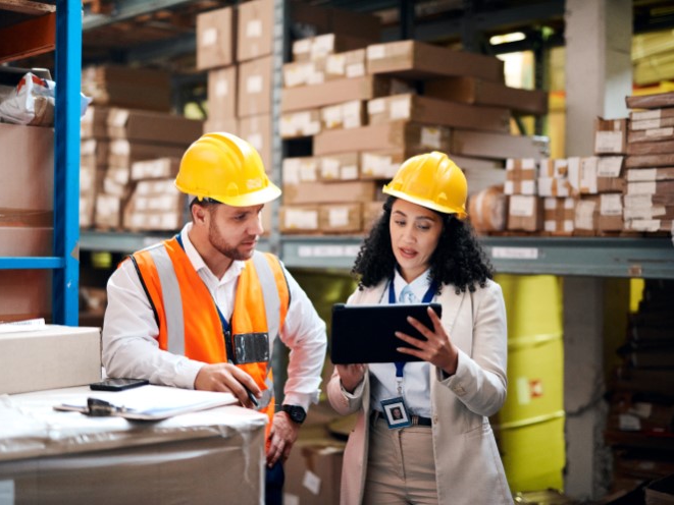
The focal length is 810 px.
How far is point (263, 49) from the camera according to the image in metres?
5.66

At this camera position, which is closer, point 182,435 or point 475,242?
point 182,435

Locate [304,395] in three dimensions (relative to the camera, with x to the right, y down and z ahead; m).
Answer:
(-0.12, 0.51, 2.90)

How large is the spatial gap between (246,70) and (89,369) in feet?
12.8

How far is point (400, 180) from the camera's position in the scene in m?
2.80

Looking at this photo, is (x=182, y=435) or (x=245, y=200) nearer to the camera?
(x=182, y=435)

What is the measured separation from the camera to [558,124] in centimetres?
754

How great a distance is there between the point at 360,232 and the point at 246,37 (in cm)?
180

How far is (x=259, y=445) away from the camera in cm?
189

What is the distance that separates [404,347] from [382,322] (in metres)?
0.10

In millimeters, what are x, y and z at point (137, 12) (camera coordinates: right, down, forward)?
(-1606, -1930, 6509)

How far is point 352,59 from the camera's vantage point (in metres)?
5.07

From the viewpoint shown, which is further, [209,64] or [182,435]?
[209,64]

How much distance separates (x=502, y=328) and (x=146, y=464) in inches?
50.5

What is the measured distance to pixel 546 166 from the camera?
4.15 m

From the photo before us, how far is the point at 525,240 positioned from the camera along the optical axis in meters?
4.11

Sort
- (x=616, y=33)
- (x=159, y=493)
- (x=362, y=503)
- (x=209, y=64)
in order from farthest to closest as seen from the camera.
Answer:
(x=209, y=64) → (x=616, y=33) → (x=362, y=503) → (x=159, y=493)

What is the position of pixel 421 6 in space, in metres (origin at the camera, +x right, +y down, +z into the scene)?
(0.73, -2.12, 6.98)

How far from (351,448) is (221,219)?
0.87 m

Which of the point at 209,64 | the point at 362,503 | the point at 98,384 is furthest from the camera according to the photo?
the point at 209,64

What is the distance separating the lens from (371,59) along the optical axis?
194 inches

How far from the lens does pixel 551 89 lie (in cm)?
785

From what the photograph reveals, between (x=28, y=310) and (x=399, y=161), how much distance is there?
257cm
